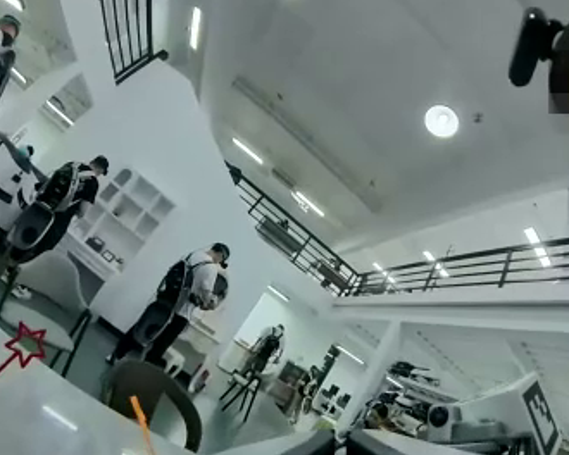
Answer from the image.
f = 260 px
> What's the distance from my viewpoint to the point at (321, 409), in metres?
about 4.321 metres
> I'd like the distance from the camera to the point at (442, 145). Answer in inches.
about 171.2 inches
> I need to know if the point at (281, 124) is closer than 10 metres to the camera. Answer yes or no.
yes
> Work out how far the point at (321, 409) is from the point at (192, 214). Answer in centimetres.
about 428.1 centimetres
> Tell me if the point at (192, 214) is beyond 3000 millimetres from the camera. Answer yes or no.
yes
